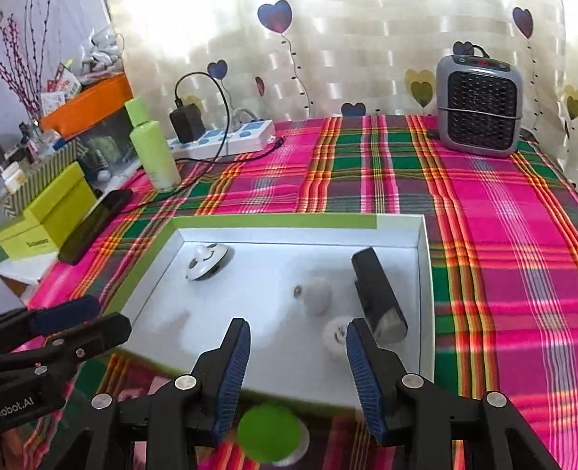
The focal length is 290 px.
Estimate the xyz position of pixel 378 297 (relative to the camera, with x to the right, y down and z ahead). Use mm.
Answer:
(55, 38, 168)

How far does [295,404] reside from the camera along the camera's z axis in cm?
12.9

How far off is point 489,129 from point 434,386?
1.137 ft

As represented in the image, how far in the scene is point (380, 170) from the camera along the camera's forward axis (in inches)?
12.69

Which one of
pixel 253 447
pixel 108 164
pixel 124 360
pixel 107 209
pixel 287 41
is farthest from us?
pixel 108 164

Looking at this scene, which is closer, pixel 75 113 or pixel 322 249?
pixel 322 249

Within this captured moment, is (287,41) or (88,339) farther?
(287,41)

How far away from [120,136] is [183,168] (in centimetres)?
23.7

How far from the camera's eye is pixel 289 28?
41.1 centimetres

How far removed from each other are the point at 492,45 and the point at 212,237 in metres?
0.556

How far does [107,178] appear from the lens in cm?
55.8

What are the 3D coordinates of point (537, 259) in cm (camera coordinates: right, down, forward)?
(21.4, 1.7, 18.2)

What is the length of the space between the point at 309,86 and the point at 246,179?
0.254 meters

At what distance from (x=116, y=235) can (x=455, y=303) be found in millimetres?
406

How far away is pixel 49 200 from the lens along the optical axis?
1.201 feet

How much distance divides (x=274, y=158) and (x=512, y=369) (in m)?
0.375

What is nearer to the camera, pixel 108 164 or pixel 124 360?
pixel 124 360

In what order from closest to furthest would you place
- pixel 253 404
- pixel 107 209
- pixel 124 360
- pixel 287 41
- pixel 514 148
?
pixel 253 404 → pixel 124 360 → pixel 514 148 → pixel 107 209 → pixel 287 41

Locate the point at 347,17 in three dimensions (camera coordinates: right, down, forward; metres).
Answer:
(0.097, -0.374, 0.387)

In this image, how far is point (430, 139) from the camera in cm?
37.0

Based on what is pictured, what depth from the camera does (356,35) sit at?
16.06 inches

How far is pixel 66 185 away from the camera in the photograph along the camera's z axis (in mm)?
404

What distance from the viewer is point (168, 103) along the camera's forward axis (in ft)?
1.890
